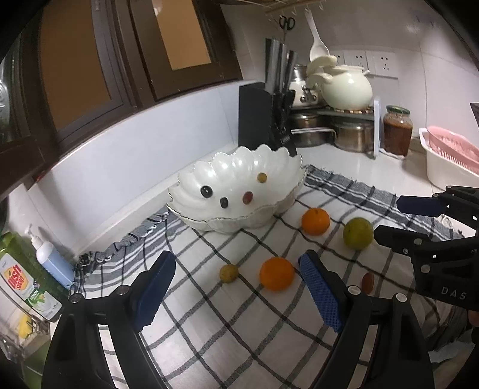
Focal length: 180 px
- Determine the 3D coordinates of the red date in the camera frame, defined as x right, y down, z forward, and express them in cm.
= (16.4, 9.9, 17.3)
